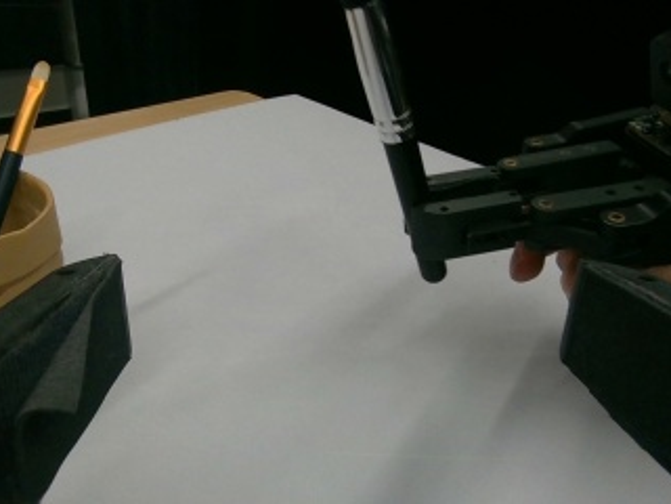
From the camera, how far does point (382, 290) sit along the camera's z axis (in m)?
0.29

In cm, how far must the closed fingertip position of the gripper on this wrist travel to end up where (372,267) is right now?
19.8

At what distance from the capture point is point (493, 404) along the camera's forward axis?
0.766ft

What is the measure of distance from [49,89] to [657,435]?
1.83 metres

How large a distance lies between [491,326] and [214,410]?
17.2 centimetres

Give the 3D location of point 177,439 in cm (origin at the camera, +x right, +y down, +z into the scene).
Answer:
(-6.6, 7.8, 18.4)

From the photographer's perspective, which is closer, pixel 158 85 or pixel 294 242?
pixel 294 242

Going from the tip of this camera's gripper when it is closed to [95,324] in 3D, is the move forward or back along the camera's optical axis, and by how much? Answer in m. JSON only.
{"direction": "back", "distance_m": 0.041}

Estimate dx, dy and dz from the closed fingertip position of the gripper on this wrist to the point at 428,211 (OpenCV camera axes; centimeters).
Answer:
(3.4, -2.3, 6.0)

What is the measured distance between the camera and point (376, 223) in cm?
36.1

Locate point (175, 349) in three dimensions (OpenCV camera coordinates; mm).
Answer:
(-81, 49, 222)

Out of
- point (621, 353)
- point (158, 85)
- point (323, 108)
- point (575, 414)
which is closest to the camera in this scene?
point (621, 353)

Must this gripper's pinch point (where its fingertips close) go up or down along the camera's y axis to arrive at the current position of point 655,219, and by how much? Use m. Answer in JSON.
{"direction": "up", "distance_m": 0.019}

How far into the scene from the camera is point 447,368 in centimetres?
24.8

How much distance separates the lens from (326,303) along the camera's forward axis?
0.27 m

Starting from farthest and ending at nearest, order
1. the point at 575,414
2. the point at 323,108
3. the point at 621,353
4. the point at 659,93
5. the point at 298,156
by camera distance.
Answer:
the point at 323,108, the point at 298,156, the point at 575,414, the point at 659,93, the point at 621,353

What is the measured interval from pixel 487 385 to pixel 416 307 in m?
0.06

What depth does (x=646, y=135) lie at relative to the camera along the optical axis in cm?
19.0

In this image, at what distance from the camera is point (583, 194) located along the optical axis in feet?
0.58

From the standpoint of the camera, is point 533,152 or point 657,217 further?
point 533,152

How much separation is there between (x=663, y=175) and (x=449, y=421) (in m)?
0.14

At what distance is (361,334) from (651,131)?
0.16 metres

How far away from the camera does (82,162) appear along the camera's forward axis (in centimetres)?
35.8

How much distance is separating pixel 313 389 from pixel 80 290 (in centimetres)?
16.6

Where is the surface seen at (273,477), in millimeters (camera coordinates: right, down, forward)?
(-25, 90, 180)

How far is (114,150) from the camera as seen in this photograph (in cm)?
38.5
